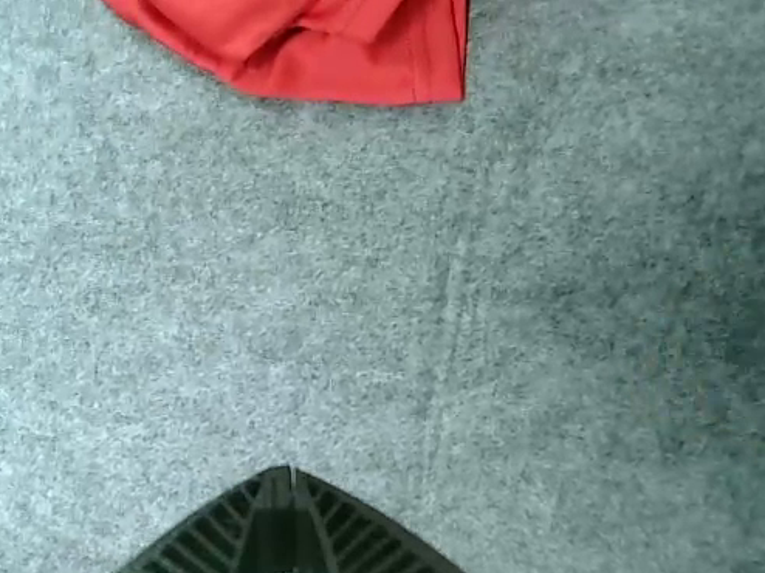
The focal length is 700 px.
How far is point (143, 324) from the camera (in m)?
0.289
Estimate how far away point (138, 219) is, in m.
0.290
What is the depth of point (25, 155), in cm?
30.4
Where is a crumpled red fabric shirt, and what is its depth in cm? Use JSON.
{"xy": [307, 42], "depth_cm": 25.9}
